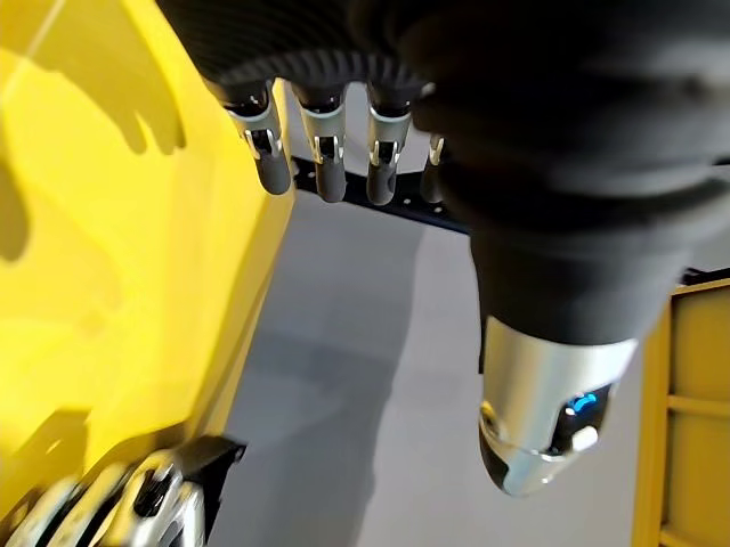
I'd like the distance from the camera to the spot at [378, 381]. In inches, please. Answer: approximately 29.4 inches
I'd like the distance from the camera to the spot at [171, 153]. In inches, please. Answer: approximately 8.3 inches
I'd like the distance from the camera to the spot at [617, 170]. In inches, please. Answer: approximately 1.9 inches
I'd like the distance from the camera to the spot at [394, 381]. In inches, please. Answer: approximately 29.7 inches
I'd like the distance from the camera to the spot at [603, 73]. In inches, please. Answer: approximately 1.7 inches
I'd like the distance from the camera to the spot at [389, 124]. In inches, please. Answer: approximately 5.3 inches
